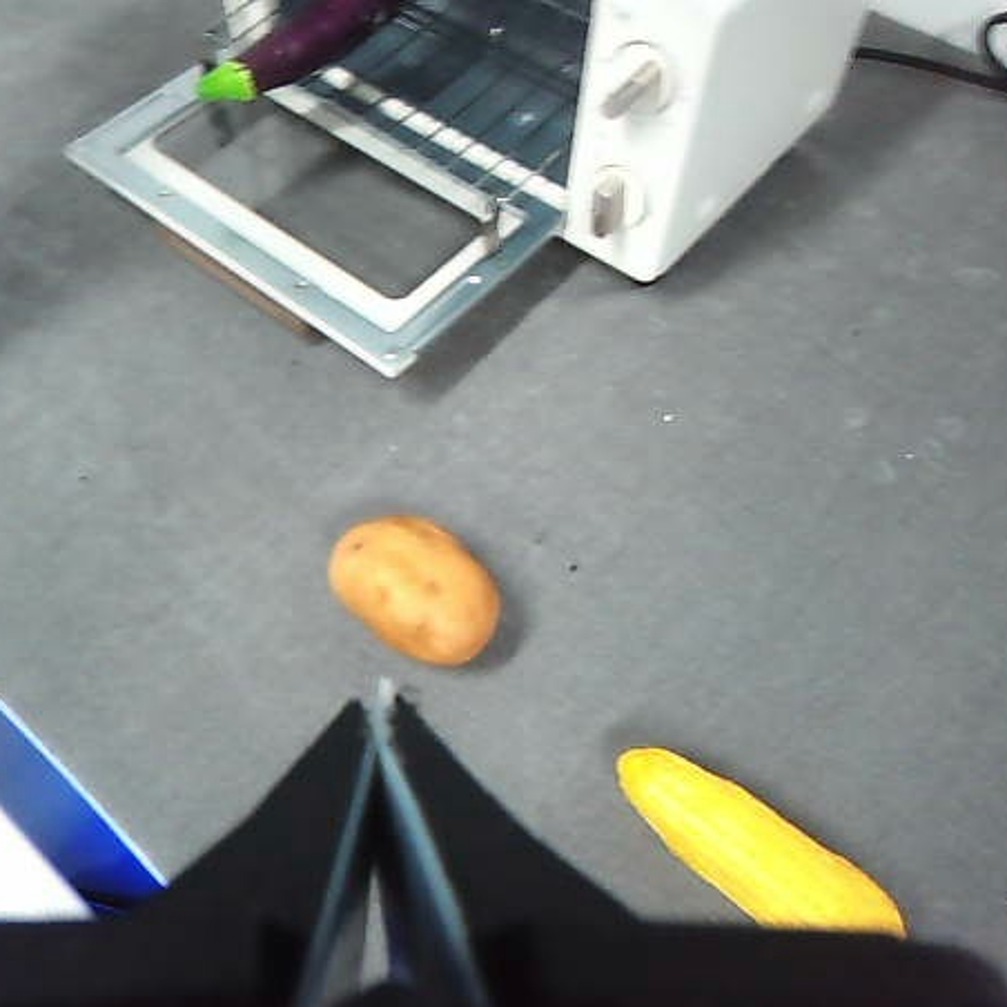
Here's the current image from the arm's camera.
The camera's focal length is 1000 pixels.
will need to grip the potato at pixel (404, 575), how wide is it
[cm]
Answer: 6.1 cm
